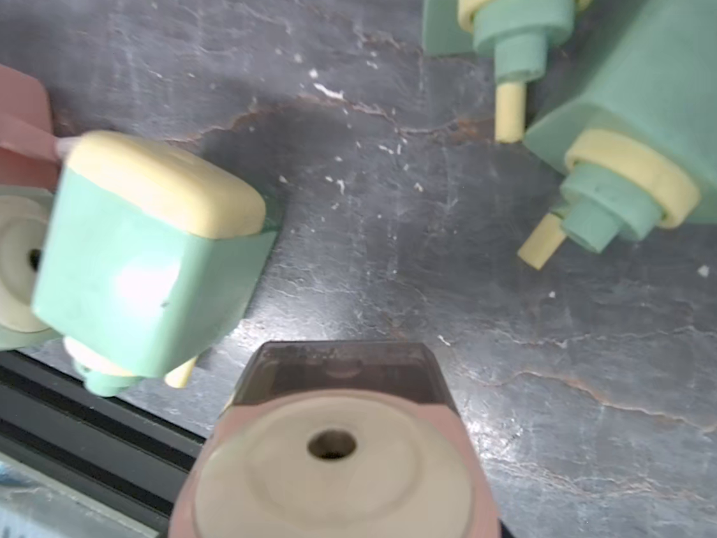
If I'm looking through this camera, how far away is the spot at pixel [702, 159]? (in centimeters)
10.9 centimeters
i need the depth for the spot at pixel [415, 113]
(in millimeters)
191 millimeters
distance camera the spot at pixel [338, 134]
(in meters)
0.196 meters
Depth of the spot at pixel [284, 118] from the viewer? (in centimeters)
19.7 centimeters
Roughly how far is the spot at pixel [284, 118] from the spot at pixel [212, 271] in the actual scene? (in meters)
0.088 meters
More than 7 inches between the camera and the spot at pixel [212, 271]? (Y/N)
N
